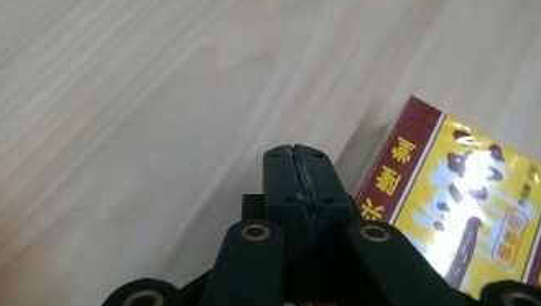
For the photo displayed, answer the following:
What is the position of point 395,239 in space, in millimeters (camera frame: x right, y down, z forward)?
(24, 17, 70)

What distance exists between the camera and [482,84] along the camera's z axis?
0.476 feet

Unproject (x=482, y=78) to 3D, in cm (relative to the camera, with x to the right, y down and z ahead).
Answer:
(8.6, -3.0, 14.6)

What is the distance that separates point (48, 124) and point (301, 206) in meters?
0.102

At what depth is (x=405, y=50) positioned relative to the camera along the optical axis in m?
0.149

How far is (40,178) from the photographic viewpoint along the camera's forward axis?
11.8cm

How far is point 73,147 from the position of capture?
123 mm

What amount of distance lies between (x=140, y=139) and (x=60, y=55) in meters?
0.050

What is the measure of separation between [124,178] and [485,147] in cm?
12.5

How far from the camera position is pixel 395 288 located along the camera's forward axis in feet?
0.187

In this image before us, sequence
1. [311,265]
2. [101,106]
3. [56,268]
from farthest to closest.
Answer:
[101,106], [56,268], [311,265]

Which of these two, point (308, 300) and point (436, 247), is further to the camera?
point (436, 247)

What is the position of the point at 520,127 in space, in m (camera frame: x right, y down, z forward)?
(0.096, -0.010, 0.139)

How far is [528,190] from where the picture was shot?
0.395 feet

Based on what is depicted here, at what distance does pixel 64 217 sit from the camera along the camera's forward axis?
11.4 cm

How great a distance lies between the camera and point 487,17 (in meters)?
0.158

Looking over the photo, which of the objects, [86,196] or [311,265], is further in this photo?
[86,196]

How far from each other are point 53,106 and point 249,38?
7.9 centimetres

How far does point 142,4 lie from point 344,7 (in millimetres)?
86

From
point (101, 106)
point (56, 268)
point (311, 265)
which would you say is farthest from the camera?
point (101, 106)

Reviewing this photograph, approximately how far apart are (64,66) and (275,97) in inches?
3.22

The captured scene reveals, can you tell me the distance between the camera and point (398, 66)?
14.5 cm

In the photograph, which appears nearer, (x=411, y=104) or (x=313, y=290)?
(x=313, y=290)
